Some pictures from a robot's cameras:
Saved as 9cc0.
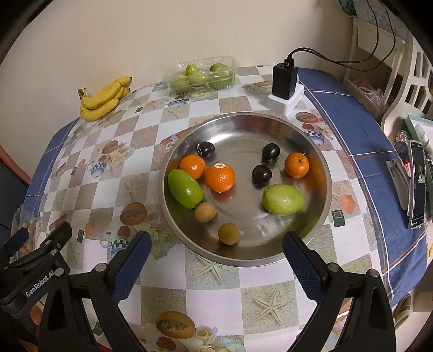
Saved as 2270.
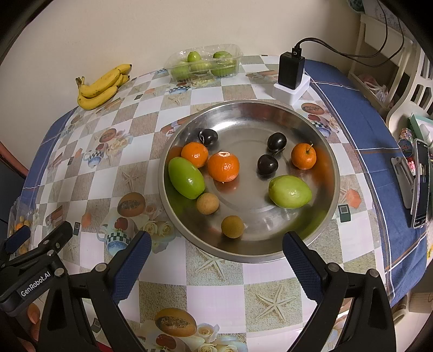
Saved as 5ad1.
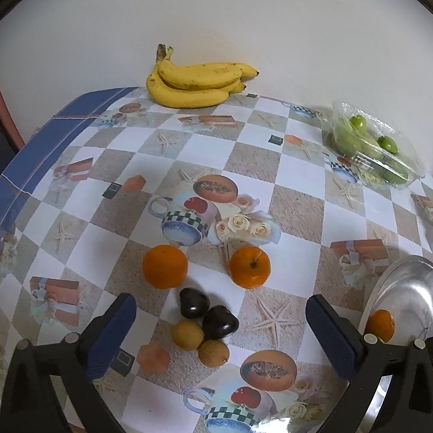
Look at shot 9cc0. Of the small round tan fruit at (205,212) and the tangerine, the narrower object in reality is the small round tan fruit.
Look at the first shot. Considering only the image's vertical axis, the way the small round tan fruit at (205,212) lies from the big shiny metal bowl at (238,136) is down.
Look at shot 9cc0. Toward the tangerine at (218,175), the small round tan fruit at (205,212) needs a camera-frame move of 17mm right, 46mm up and 7mm forward.
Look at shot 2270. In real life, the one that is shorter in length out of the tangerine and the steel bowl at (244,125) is the tangerine.
